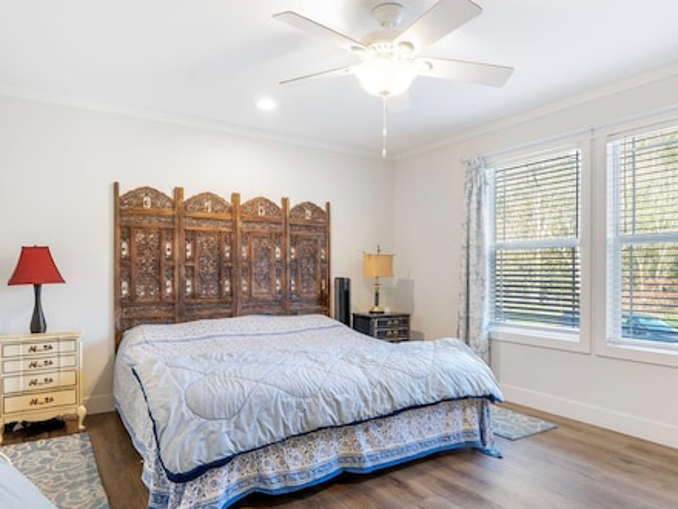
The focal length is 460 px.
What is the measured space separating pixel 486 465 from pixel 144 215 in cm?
335

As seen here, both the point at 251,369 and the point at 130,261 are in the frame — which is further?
the point at 130,261

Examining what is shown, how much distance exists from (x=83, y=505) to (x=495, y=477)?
2.22 metres

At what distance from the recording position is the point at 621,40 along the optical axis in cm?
286

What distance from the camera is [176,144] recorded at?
4.26 m

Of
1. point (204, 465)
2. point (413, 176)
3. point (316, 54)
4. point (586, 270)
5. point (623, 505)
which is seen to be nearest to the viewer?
point (204, 465)

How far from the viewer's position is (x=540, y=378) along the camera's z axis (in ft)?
13.2

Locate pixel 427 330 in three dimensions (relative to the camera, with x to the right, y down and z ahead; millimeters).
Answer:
(971, 840, 5102)

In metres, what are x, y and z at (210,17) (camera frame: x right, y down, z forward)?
(-0.71, -1.31, 2.54)

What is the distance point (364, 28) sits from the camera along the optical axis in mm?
2657

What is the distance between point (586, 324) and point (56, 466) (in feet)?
12.6

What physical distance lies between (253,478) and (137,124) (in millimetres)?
3216

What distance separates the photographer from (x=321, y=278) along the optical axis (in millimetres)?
5065

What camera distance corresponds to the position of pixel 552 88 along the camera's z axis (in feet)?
11.9

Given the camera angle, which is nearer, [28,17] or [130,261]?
[28,17]

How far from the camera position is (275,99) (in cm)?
377

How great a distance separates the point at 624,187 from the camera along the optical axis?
357 cm

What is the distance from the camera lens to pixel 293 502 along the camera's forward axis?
7.77ft

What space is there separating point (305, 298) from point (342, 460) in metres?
2.50

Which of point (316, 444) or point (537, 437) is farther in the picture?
point (537, 437)

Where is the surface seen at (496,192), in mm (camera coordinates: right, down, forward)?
(1531, -607, 4527)

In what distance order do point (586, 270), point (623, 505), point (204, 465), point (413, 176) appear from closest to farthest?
point (204, 465), point (623, 505), point (586, 270), point (413, 176)

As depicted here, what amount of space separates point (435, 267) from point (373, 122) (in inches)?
66.7
